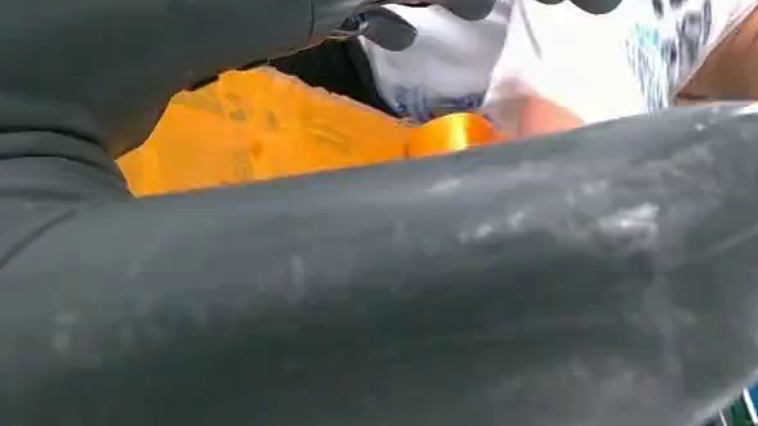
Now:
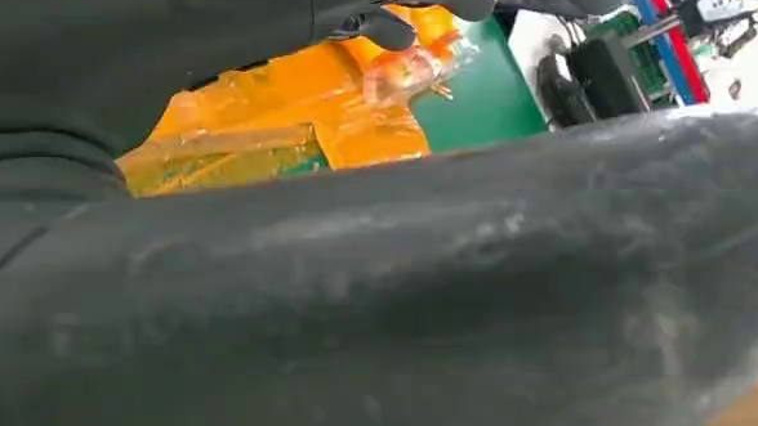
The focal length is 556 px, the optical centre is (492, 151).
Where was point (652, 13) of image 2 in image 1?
hidden
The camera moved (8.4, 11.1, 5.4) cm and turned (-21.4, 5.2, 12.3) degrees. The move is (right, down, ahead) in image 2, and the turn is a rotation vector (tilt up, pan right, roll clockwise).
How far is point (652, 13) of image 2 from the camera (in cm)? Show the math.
In image 1: hidden, so can't triangulate
Depth by eye ≈ 237.3 cm
